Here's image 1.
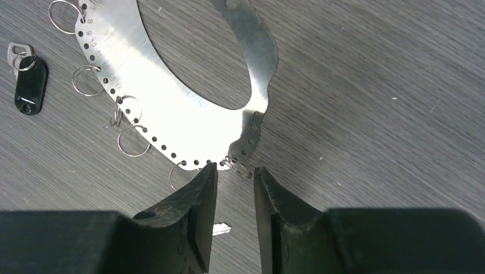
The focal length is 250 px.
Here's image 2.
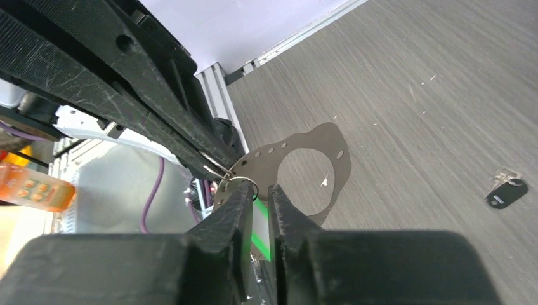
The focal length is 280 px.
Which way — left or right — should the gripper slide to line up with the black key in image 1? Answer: left
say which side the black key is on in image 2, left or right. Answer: right
